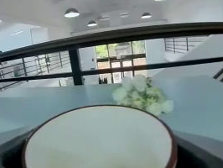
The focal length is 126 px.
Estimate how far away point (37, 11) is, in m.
4.701
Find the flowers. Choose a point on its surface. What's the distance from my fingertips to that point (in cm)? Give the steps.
Where the fingertips would meet: at (92, 128), depth: about 10.7 cm
Flowers: at (143, 96), depth: about 32.1 cm
Ahead = object depth - fingertip depth = 32.1 - 10.7 = 21.4 cm
Right of the fingertips: about 11.9 cm
Down from the fingertips: about 1.9 cm
Total distance = sqrt(ahead^2 + right^2 + down^2) = sqrt(21.4^2 + 11.9^2 + 1.9^2) = 24.6 cm
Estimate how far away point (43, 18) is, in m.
5.136
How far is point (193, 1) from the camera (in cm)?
351.4
